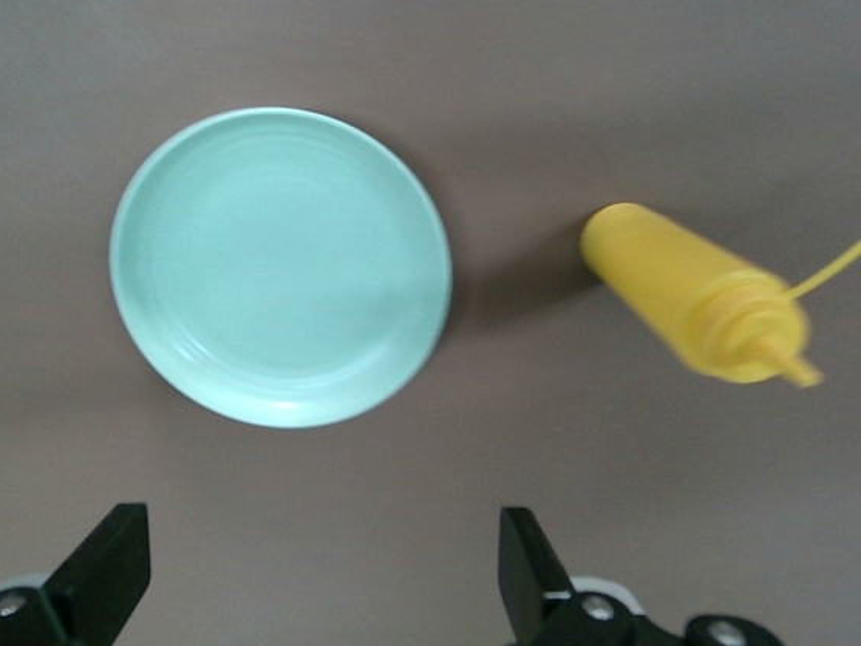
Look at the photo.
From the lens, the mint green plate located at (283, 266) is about 37.4 cm away.
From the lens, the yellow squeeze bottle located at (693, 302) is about 24.8 cm away.
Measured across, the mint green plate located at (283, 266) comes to 20.0 cm.
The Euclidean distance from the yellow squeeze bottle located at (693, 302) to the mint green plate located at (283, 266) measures 22.8 cm.
